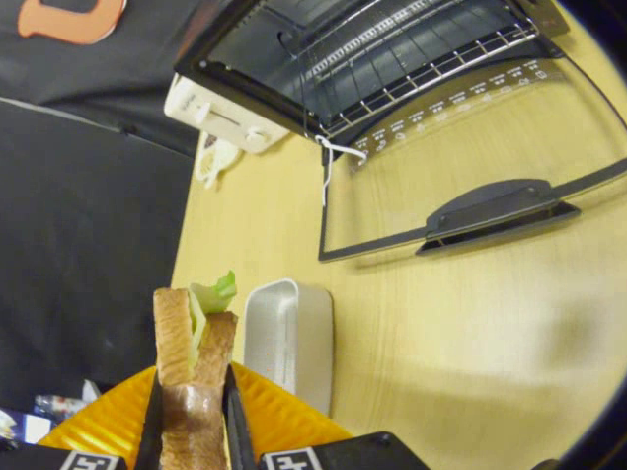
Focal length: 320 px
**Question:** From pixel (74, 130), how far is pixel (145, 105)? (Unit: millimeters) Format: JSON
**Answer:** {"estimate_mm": 250}

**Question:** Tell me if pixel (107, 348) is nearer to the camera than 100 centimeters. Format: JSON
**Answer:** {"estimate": true}

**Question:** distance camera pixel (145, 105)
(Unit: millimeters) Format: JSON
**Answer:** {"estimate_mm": 758}

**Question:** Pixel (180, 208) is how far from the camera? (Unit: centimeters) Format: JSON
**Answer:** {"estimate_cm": 94.1}

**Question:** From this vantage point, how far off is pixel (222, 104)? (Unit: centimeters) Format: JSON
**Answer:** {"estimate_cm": 33.9}

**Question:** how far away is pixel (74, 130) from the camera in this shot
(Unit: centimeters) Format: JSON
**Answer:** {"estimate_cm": 73.2}

